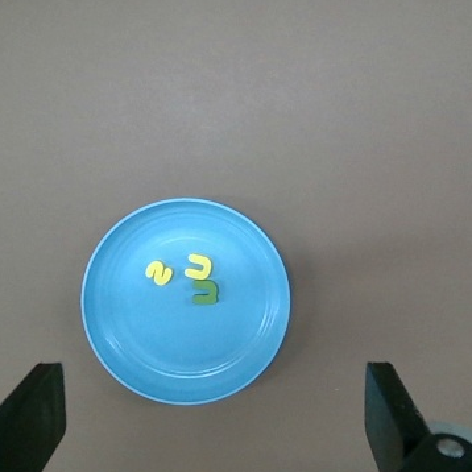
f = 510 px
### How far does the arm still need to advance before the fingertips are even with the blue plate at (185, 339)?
0.326 m

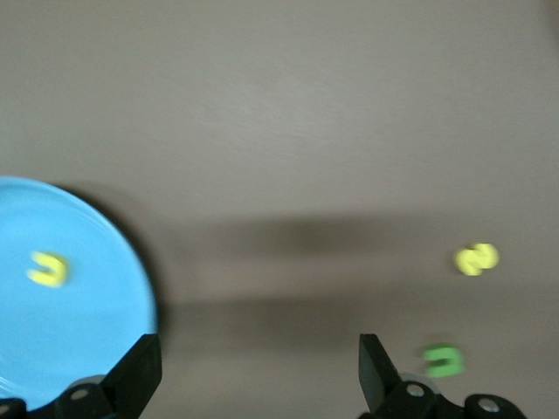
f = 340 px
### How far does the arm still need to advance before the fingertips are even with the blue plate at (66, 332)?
0.098 m

